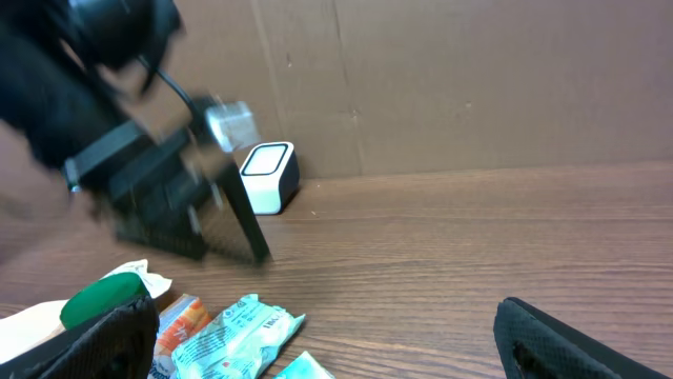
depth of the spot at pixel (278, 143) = 0.633 meters
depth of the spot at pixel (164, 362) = 0.286 meters
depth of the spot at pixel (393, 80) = 0.572 meters
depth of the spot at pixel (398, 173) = 0.642 meters
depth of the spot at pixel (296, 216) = 0.559 meters
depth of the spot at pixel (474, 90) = 0.541 meters
